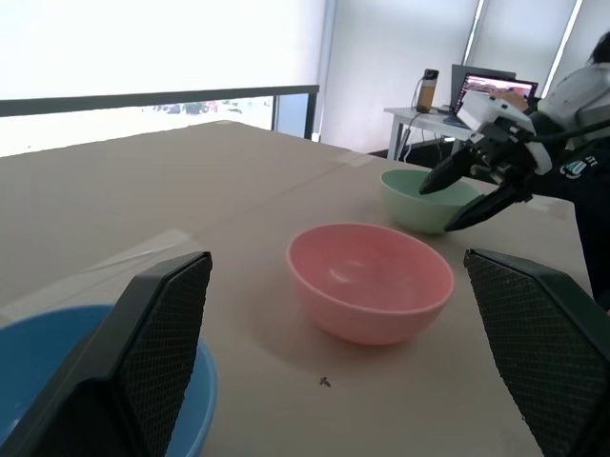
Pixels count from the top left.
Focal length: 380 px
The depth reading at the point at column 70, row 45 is 84.3 cm.
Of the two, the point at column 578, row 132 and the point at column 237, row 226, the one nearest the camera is the point at column 578, row 132.
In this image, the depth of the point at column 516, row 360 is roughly 7.9 cm.
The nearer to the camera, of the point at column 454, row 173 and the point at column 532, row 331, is the point at column 532, row 331.
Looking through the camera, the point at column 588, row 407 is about 6.1 cm away.
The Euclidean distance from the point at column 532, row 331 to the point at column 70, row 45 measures 106.0 cm.
